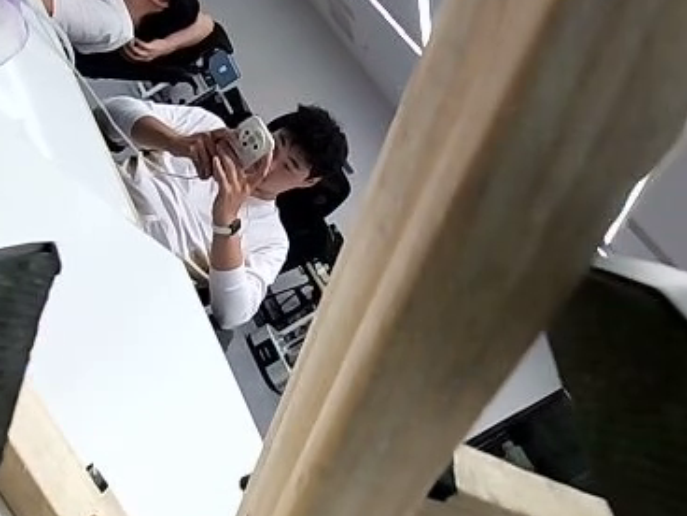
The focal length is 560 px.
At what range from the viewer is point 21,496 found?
249mm

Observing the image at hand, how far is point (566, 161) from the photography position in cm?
6.4

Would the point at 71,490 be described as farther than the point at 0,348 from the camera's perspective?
Yes

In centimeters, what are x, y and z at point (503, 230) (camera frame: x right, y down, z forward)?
(1.8, -0.3, 6.8)

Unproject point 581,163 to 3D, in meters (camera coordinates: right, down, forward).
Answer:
(0.026, -0.010, 0.064)

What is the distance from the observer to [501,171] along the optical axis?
0.064 metres

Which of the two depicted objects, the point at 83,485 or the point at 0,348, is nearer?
the point at 0,348

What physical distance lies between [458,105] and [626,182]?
2.0cm

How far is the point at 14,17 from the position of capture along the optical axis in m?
0.506

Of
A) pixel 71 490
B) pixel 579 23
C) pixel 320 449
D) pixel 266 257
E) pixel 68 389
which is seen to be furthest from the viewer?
pixel 266 257

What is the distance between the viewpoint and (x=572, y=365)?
80mm

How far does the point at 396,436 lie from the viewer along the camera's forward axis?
8.5 cm

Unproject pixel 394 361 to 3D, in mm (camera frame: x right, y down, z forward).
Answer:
(7, 14, 78)

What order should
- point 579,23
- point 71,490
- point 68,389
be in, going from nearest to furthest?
point 579,23
point 71,490
point 68,389

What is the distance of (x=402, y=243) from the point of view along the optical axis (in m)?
0.074

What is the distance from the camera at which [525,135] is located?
6.2 cm

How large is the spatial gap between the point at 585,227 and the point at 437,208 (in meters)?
0.017

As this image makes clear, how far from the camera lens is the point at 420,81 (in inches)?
3.29

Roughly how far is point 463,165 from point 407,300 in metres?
0.019

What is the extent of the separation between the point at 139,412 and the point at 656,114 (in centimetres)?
42.8

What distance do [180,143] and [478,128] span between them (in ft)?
3.778

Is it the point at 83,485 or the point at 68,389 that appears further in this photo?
the point at 68,389

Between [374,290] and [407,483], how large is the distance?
0.106ft
